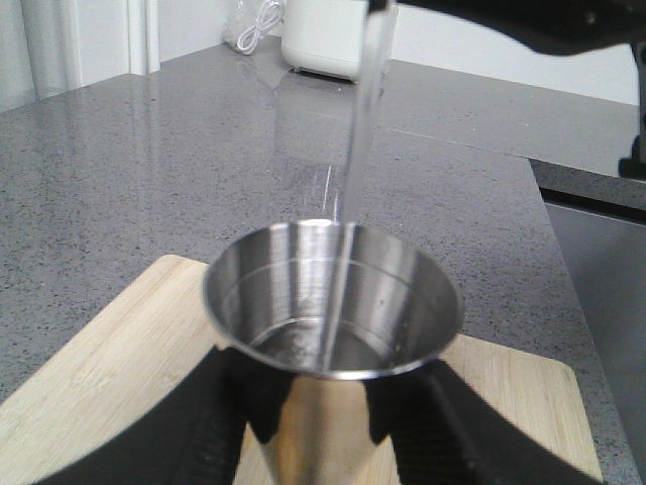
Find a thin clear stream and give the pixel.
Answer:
(348,193)

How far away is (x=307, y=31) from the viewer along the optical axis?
3.070ft

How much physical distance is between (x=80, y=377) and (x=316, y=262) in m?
0.193

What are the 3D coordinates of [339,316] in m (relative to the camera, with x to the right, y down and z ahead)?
(0.004, 0.022, 0.117)

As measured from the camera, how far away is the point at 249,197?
0.490 m

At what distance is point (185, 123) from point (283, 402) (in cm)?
60.8

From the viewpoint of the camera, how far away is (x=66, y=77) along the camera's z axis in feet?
2.247

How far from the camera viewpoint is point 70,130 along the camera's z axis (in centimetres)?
56.6

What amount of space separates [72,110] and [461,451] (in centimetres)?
66.2

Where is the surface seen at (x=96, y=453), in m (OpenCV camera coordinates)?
(-0.030, 0.031, 0.067)

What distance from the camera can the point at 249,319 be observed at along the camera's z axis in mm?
110

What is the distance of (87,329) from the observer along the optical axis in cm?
27.9

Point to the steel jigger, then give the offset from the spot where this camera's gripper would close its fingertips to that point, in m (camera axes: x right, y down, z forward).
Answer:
(333, 304), offset (0.003, -0.014, 0.001)

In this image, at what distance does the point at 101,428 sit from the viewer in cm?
22.7

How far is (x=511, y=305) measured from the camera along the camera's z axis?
1.293ft

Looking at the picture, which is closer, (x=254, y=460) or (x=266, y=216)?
(x=254, y=460)

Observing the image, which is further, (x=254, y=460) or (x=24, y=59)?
(x=24, y=59)

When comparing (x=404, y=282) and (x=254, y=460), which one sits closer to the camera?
(x=404, y=282)

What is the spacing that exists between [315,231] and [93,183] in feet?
1.357
